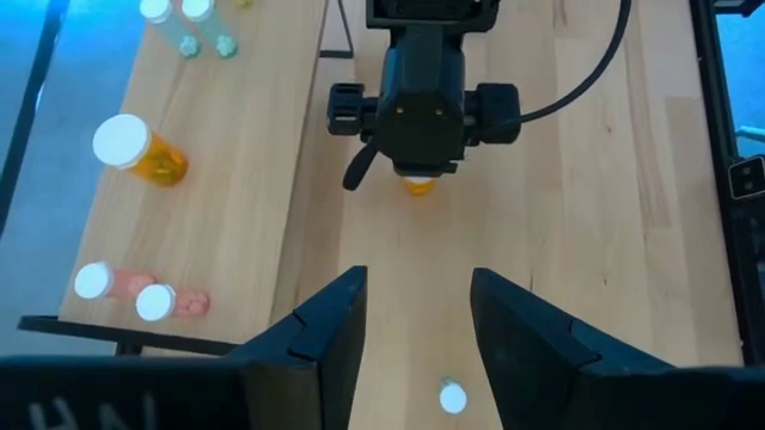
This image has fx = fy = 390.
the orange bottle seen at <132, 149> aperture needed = 4.1 cm.
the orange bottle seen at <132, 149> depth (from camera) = 31.6 cm.
